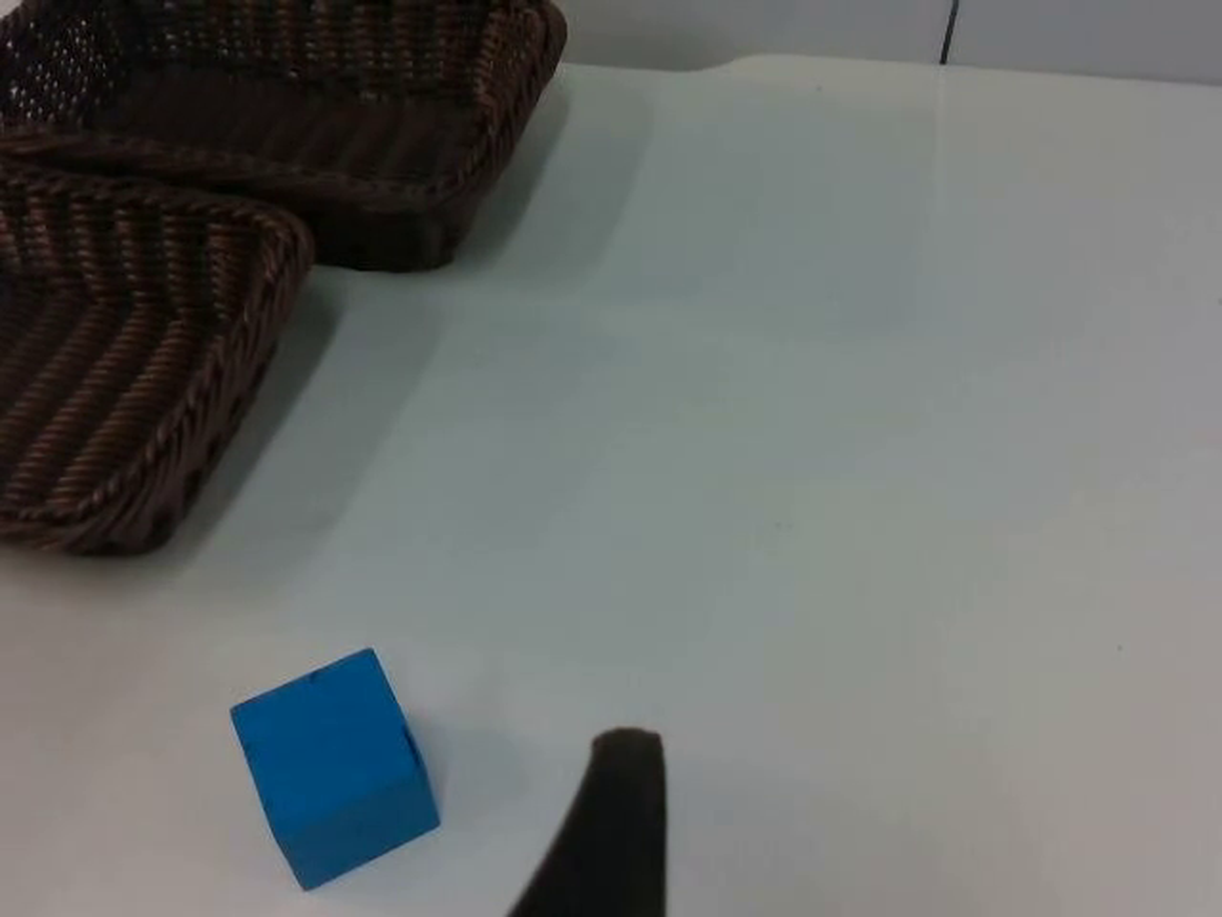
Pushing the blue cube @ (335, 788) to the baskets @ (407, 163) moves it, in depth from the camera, farther
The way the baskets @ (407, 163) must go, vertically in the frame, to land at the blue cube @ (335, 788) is down.
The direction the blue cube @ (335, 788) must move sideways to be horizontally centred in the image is right.
